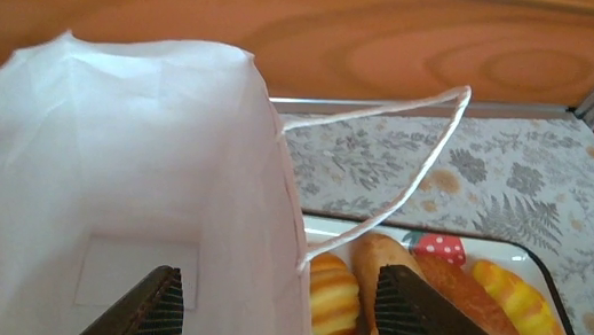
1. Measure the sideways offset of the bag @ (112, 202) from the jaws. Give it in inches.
Probably 5.9 inches to the left.
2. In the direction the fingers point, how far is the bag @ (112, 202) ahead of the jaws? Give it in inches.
About 10.4 inches along the axis.
